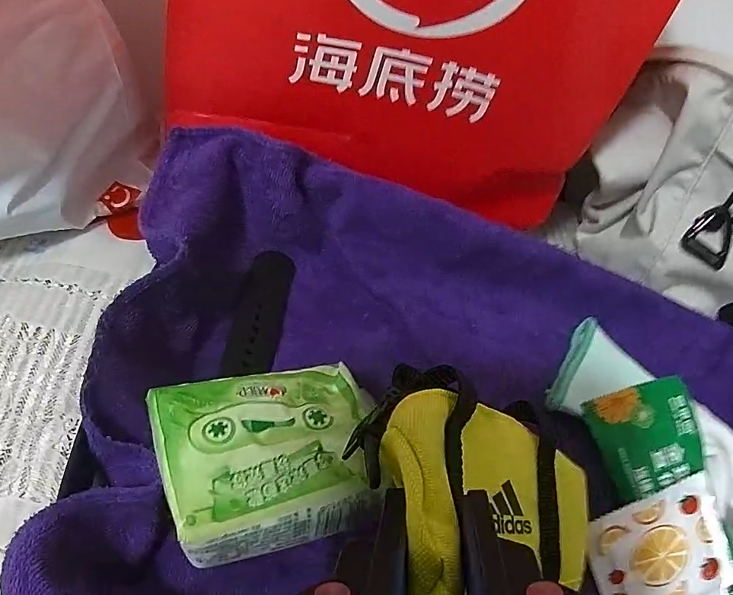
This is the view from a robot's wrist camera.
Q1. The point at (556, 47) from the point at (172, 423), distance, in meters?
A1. 0.216 meters

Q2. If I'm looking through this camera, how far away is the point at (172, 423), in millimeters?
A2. 127 millimeters

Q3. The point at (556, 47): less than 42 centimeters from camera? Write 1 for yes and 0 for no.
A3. 1

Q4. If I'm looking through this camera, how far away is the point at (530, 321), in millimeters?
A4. 235 millimeters

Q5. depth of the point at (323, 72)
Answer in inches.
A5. 7.9 inches

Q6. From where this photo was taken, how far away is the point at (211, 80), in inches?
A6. 8.0 inches

